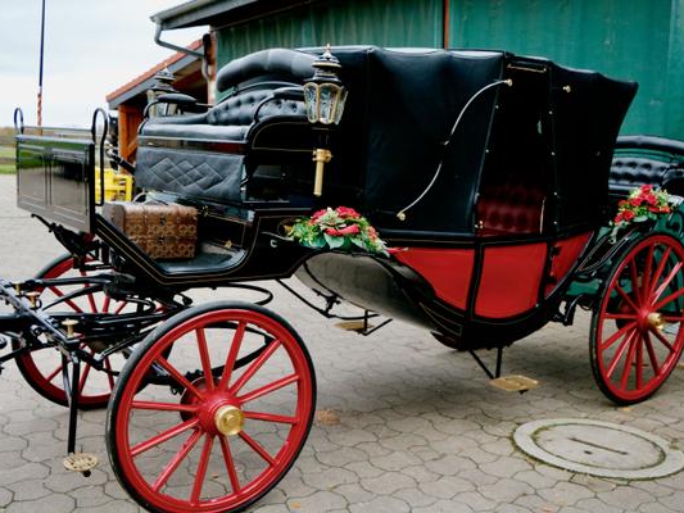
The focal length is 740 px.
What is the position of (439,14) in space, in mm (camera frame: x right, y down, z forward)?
(1104, -2738, 8362)

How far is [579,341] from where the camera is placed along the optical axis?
602 centimetres

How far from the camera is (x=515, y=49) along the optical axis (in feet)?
24.6

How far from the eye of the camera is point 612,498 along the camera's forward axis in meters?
3.35

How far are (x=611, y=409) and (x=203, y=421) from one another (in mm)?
2651

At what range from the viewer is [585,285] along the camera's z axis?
7.01 meters

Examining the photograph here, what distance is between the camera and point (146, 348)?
2.81 meters

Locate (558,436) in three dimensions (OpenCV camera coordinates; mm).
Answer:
(1190, 989, 4040)

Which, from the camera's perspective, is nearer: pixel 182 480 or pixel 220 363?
pixel 182 480

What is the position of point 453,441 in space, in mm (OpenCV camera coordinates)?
(603, 1001, 3985)

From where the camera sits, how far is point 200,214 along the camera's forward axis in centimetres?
371

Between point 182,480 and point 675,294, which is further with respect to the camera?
point 675,294

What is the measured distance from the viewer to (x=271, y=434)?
402cm

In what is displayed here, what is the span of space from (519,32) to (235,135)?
4882 mm

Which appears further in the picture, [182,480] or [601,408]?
[601,408]

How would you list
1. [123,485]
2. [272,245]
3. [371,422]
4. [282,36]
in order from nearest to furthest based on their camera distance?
1. [123,485]
2. [272,245]
3. [371,422]
4. [282,36]

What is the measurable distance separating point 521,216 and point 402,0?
15.8ft

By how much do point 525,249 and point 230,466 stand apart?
6.54 ft

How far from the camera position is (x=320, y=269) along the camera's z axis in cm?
400

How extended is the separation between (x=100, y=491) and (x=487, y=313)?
83.6 inches

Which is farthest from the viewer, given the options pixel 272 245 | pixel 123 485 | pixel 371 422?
pixel 371 422

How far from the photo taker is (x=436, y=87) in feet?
11.8

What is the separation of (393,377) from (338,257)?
1.62 metres
